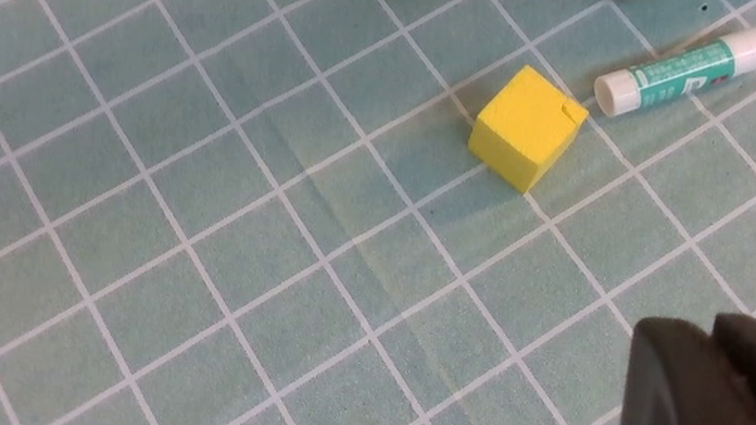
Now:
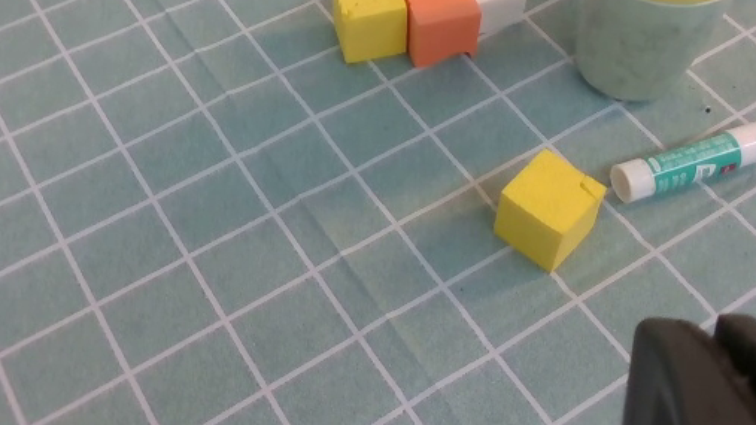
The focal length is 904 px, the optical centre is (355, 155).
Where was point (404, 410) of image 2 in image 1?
[370, 341]
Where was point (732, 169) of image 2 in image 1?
[724, 80]
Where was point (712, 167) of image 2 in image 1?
[702, 80]
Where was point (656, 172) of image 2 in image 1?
[643, 86]
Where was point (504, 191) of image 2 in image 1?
[481, 115]
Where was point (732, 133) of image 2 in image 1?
[727, 41]
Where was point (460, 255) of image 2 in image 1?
[431, 174]
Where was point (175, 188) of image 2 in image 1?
[129, 95]
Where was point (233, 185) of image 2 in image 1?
[192, 92]
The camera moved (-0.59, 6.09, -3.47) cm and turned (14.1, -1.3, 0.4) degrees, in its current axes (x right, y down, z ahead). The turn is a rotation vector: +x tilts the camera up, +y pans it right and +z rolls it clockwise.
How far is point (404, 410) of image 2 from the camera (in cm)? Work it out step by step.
In image 1: (370, 341)
Lens distortion: small
Without the rotation = (370, 341) rotated by (-14.1, 1.3, -0.4) degrees = (395, 591)
Shift in y = 591 - 410 = 181 px
Pixels from centre = 591 - 155 = 436 px
Depth = (focal length · move down - pixels from centre · move ahead) / shift = (904 · 6.09 - 436 · (-3.47)) / 181 = (5505.36 - (-1512.92)) / 181 = 7018.28 / 181 = 38.8 cm
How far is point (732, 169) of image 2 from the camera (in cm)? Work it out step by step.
In image 1: (724, 80)
Lens distortion: small
Without the rotation = (724, 80) rotated by (-14.1, 1.3, -0.4) degrees = (752, 302)
Shift in y = 302 - 169 = 133 px
Pixels from centre = 302 - 155 = 147 px
Depth = (focal length · move down - pixels from centre · move ahead) / shift = (904 · 6.09 - 147 · (-3.47)) / 133 = (5505.36 - (-510.09)) / 133 = 6015.45 / 133 = 45.2 cm
